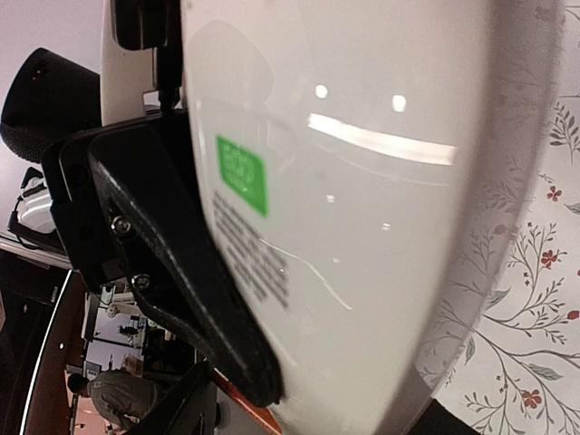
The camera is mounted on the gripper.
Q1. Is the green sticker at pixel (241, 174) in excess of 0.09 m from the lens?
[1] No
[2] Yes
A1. [1] No

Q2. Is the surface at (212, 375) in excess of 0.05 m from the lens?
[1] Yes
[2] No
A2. [1] Yes

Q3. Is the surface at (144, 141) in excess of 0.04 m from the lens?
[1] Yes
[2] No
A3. [1] Yes

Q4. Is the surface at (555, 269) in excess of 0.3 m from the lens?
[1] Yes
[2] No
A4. [2] No

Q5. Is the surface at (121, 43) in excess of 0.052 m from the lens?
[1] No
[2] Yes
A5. [2] Yes

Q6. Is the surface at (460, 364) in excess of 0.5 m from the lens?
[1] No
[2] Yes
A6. [1] No

